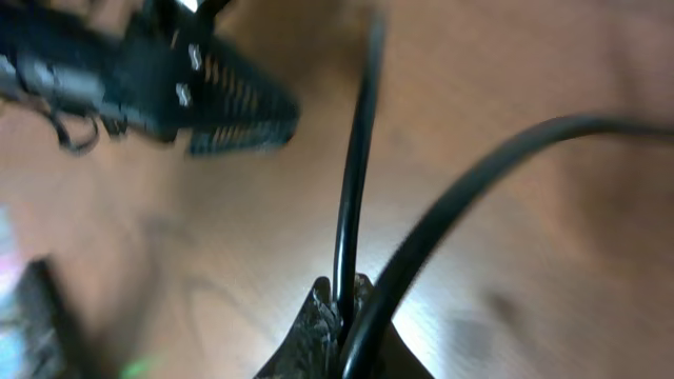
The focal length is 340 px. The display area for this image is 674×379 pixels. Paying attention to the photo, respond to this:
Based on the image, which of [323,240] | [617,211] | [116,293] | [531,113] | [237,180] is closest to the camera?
[617,211]

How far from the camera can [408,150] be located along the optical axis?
234 millimetres

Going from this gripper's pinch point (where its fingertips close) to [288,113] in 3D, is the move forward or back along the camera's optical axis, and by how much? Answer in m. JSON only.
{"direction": "forward", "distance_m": 0.106}

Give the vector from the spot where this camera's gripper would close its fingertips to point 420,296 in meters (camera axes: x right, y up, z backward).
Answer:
(0.055, -0.034, -0.123)

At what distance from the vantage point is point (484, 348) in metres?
0.196

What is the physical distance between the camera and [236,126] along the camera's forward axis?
0.633 ft

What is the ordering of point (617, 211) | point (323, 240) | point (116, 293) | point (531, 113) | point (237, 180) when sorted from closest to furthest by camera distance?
point (617, 211)
point (531, 113)
point (323, 240)
point (237, 180)
point (116, 293)

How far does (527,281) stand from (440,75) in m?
0.139

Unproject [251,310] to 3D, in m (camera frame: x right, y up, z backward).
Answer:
(-0.069, -0.101, -0.283)

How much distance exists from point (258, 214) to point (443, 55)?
18.9cm

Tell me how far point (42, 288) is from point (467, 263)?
0.503 metres

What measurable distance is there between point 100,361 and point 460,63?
1.533ft

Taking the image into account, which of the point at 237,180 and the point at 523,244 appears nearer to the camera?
the point at 523,244

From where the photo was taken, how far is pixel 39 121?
54.7 cm

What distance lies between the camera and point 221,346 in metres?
0.295

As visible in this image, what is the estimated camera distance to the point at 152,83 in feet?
0.545

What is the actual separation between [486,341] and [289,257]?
0.487 ft

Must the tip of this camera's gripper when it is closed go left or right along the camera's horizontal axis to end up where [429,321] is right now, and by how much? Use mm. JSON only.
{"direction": "right", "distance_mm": 60}

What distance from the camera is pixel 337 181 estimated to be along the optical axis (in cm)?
25.8

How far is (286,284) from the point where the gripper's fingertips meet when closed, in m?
0.183

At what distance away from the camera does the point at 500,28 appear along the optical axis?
0.214 m

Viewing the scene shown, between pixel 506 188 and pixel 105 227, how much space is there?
0.433 metres

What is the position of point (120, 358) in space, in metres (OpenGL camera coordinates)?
(-0.228, -0.182, -0.362)

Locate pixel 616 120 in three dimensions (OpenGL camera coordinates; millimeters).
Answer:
(149, 36, -178)

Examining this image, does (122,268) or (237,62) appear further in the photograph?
(122,268)

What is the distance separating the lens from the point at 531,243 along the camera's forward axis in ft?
0.628

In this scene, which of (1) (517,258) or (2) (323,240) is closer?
(1) (517,258)
